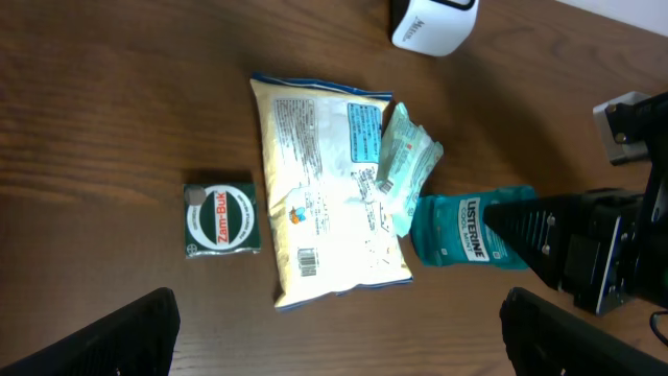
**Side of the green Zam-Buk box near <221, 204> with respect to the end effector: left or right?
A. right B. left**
B

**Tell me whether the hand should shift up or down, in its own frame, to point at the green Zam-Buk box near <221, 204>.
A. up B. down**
B

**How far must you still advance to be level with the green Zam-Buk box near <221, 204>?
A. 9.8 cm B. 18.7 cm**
B

